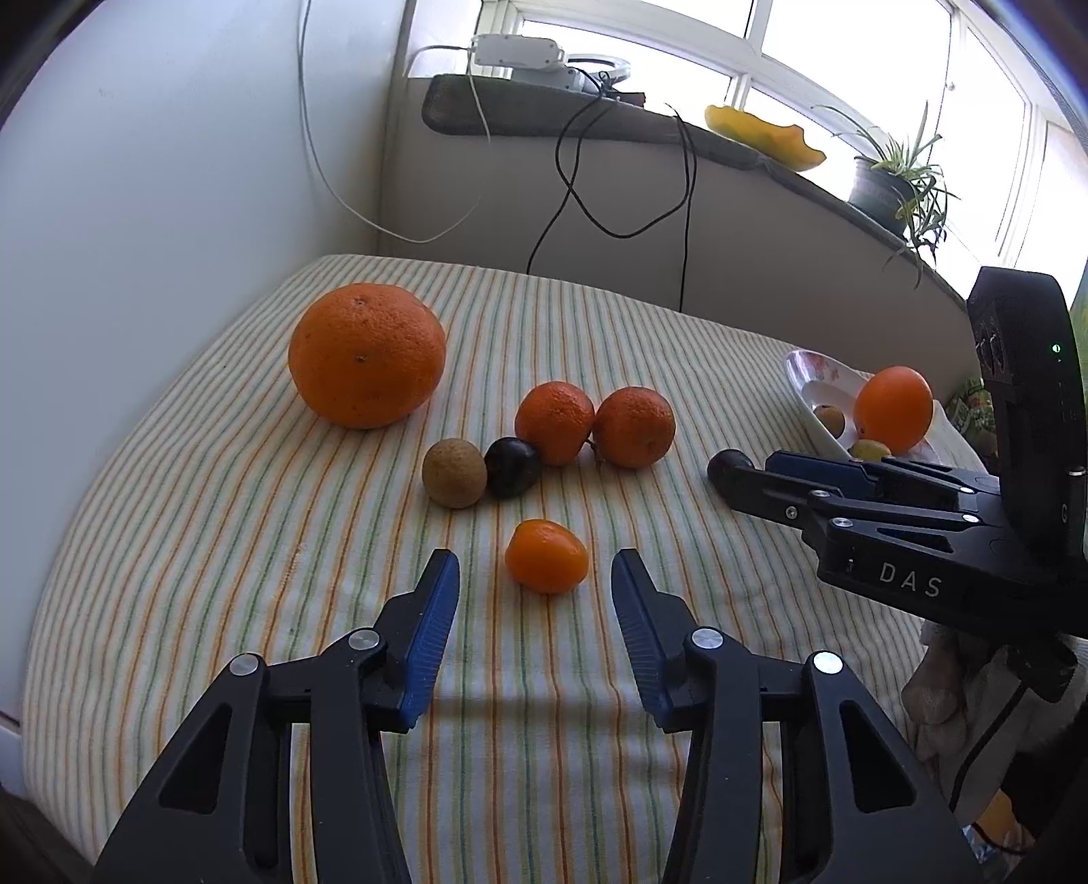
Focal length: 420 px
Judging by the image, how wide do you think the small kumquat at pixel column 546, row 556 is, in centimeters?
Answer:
2.8 centimeters
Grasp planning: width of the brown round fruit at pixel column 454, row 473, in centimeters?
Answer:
2.4 centimeters
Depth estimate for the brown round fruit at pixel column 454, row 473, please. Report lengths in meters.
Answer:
0.146 meters
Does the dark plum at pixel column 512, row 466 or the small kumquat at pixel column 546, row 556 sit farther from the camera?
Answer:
the dark plum
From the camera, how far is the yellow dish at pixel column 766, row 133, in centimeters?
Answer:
35.4 centimeters
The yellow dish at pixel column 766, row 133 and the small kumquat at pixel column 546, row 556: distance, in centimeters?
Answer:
57.2 centimeters
